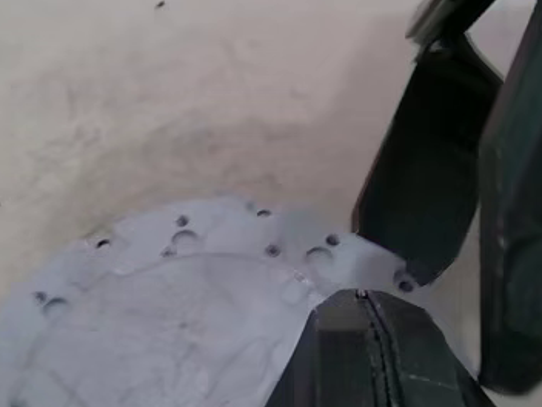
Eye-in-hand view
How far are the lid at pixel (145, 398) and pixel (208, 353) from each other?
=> 1.4 cm
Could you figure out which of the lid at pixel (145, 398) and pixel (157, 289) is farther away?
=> Pixel (157, 289)
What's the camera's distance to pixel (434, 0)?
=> 13.0 cm
